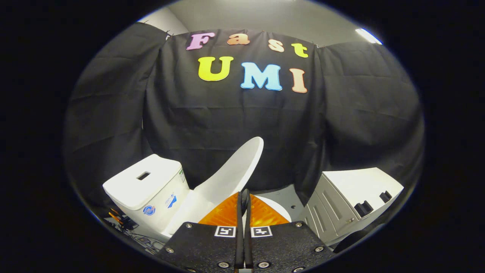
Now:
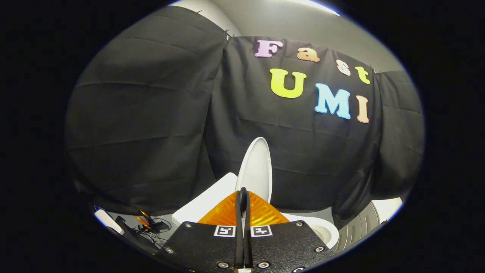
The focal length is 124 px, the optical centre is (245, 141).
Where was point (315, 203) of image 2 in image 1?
[271, 181]
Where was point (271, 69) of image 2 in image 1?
[199, 59]
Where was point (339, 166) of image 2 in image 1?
[280, 138]
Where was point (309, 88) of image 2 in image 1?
[236, 69]
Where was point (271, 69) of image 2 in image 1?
[199, 58]
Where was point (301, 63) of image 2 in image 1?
[230, 48]
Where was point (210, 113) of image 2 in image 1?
[146, 109]
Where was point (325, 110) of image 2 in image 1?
[252, 86]
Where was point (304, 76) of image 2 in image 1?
[231, 58]
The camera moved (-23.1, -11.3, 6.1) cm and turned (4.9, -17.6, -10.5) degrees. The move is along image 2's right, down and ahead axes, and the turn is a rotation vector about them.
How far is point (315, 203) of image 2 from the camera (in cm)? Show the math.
Match in image 1: (271, 181)
Lens distortion: too large to triangulate
Estimated depth ≈ 99.3 cm
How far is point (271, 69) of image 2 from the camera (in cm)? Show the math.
Match in image 1: (199, 58)
Lens distortion: too large to triangulate
Estimated depth ≈ 96.3 cm
